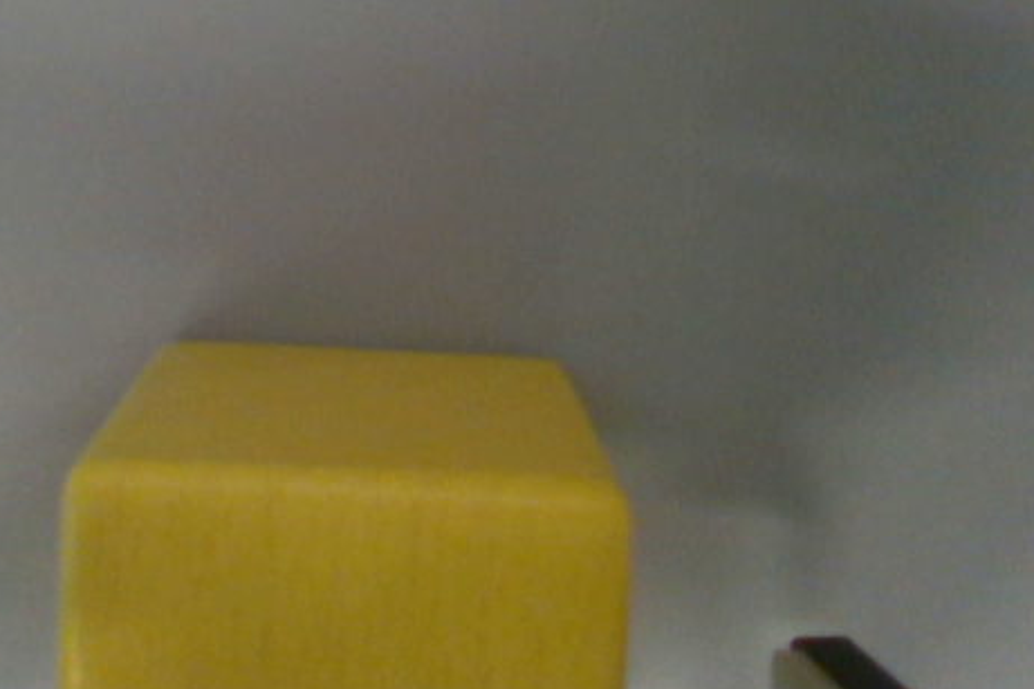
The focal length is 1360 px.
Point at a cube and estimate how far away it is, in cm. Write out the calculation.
Pixel: (310, 530)
Edge pixels: (63, 529), (626, 529)
Apparent size = 626 - 63 = 563 px
Physical size ≈ 4.2 cm
Distance from the camera = focal length * physical size / apparent size = 1360 * 4.2 / 563 = 10.1 cm
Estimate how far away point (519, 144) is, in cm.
14.0
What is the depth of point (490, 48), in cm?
13.9
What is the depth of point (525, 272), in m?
0.141
